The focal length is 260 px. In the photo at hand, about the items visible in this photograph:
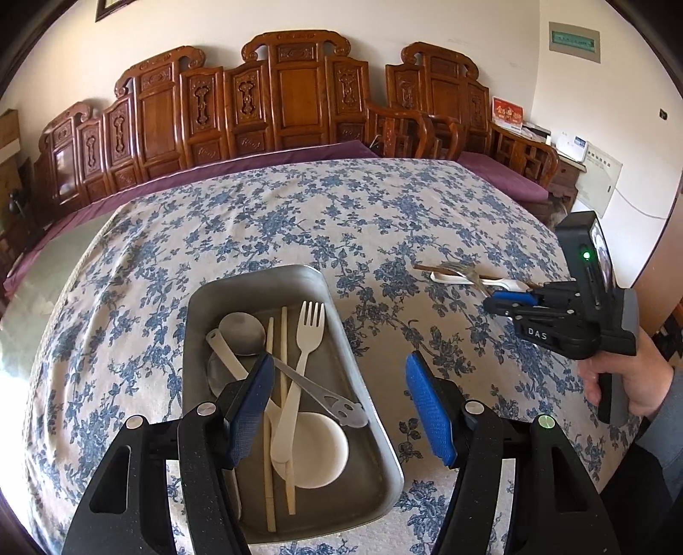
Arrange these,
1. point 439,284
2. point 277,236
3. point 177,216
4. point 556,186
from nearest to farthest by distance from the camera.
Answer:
point 439,284, point 277,236, point 177,216, point 556,186

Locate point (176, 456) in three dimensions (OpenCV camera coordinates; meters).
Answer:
(-0.053, 0.053, 0.059)

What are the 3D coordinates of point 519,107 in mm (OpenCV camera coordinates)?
(1188, -1221, 1121)

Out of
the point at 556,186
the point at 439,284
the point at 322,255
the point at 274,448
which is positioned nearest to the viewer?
the point at 274,448

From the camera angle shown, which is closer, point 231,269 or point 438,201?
point 231,269

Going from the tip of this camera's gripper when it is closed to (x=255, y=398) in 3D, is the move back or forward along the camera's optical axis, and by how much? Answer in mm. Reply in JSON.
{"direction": "back", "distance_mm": 39}

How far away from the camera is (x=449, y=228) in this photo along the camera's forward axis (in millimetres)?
394

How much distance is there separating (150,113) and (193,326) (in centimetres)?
133.9

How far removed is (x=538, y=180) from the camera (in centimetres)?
100.8

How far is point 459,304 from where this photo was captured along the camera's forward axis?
27.7cm

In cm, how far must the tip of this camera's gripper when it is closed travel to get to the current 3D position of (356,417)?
6.2

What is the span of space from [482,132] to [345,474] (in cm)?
175.2

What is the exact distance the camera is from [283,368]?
0.201 m

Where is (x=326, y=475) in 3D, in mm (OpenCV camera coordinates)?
(-9, 114, 133)

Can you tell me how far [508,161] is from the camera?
45.37 inches

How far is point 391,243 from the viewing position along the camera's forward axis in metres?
0.356

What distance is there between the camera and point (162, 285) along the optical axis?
0.288 m

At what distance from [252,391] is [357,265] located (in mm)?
246

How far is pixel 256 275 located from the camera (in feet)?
0.757

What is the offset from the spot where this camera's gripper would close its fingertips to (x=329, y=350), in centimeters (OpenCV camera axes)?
(-1.1, 1.9, 10.3)

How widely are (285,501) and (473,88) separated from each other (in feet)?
6.013

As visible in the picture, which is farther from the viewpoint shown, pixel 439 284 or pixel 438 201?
pixel 438 201

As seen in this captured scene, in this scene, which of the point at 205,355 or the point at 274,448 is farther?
the point at 205,355

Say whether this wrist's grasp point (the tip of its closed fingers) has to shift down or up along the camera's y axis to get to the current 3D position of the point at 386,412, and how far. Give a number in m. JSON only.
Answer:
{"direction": "down", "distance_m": 0.063}

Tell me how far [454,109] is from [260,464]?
1669 mm

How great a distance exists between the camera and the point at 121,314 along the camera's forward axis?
0.249 m

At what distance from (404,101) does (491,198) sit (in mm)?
966
